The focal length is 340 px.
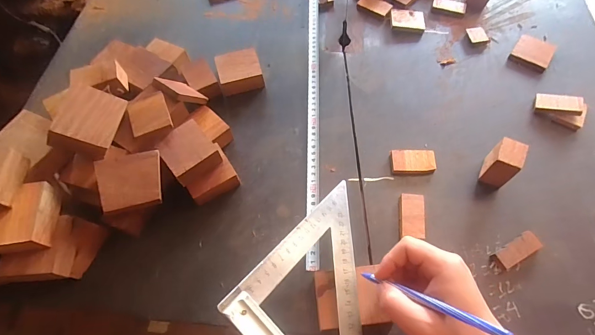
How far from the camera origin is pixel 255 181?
0.434 m

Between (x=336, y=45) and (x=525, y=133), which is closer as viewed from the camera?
(x=525, y=133)

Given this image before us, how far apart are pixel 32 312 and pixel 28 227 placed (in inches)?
40.35

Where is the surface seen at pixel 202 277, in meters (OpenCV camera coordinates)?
(-0.105, 0.123, 0.385)

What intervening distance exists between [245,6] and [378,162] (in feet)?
1.221

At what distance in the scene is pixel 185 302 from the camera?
37.2 centimetres

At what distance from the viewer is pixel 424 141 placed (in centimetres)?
44.9

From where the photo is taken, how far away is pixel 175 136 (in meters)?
0.405

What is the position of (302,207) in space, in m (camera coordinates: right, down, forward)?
(0.006, 0.049, 0.411)

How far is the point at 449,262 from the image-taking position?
28.0 centimetres

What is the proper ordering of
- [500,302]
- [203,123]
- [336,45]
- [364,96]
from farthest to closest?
[336,45] > [364,96] > [203,123] > [500,302]

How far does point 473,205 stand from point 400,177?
0.312ft

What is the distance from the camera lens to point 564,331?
337mm

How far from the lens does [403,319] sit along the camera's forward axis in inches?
10.62

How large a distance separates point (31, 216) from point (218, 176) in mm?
178

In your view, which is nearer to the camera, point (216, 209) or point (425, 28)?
point (216, 209)

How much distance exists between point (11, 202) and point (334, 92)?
1.284ft

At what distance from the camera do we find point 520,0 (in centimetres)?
56.5

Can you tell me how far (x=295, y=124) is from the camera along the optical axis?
46.8 centimetres

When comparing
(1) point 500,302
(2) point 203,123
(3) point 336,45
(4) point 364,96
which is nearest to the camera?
(1) point 500,302

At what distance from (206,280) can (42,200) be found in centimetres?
18.0

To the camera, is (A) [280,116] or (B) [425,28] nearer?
(A) [280,116]

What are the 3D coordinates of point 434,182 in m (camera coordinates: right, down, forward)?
(0.175, 0.020, 0.421)
